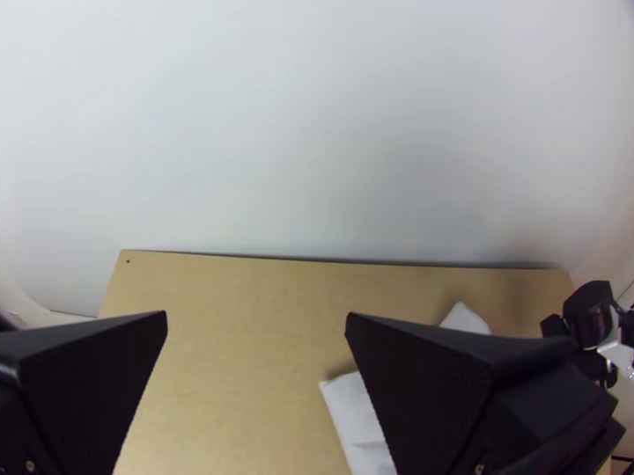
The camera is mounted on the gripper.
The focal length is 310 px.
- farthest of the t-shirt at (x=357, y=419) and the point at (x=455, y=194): The point at (x=455, y=194).
